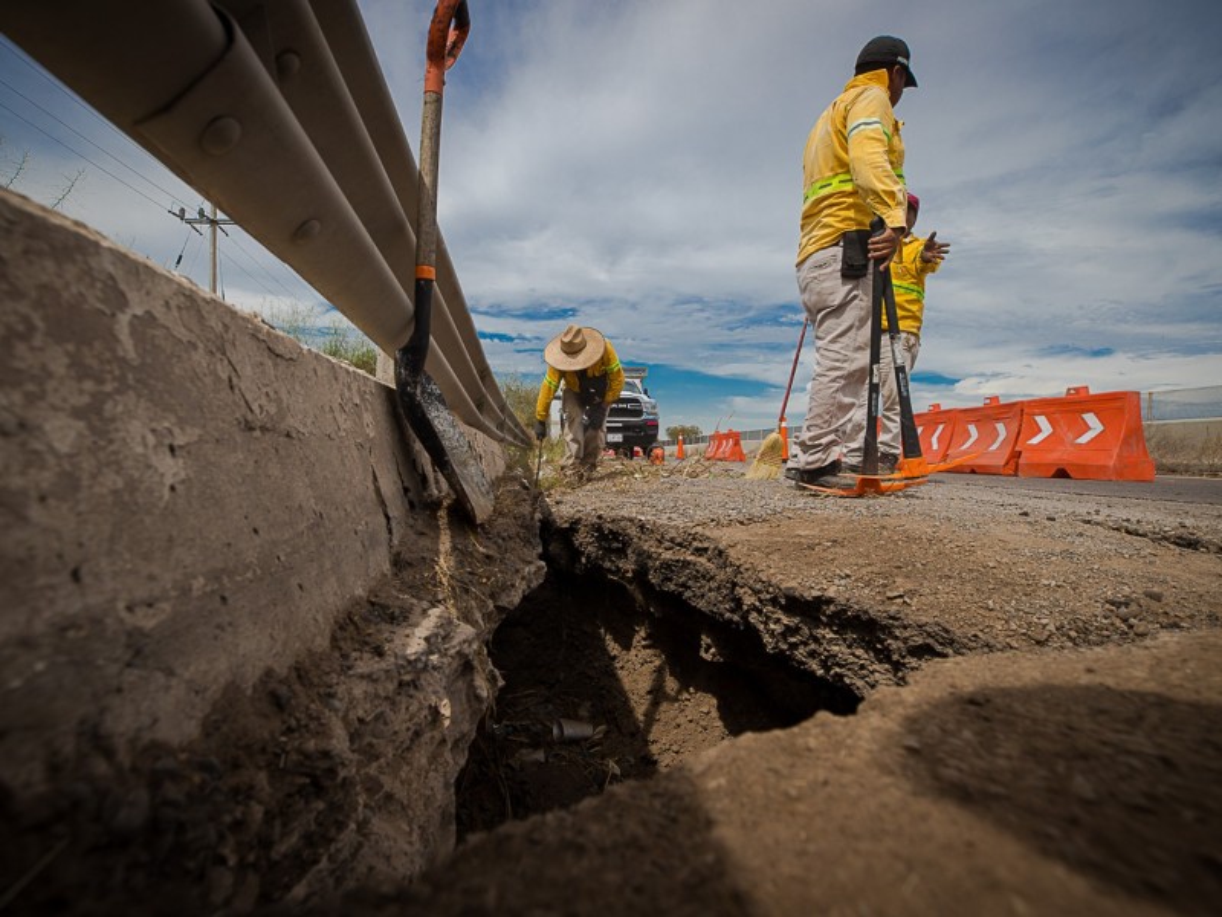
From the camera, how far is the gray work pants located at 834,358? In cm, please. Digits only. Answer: 273.6
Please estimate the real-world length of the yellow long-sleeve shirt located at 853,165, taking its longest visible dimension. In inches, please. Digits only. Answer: 32.6
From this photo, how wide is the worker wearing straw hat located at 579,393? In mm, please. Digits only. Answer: 571
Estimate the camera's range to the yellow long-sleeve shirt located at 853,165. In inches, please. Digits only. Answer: 98.6
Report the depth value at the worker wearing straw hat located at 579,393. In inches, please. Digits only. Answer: 187.7
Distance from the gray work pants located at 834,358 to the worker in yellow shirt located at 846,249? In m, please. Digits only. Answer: 0.431
